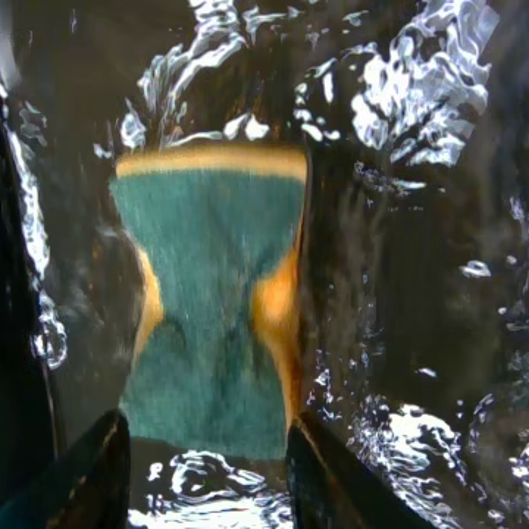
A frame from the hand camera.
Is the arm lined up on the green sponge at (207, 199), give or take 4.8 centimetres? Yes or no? yes
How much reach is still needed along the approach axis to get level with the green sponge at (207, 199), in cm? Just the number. 4.7
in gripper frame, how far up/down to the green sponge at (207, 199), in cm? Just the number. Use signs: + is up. 3.5
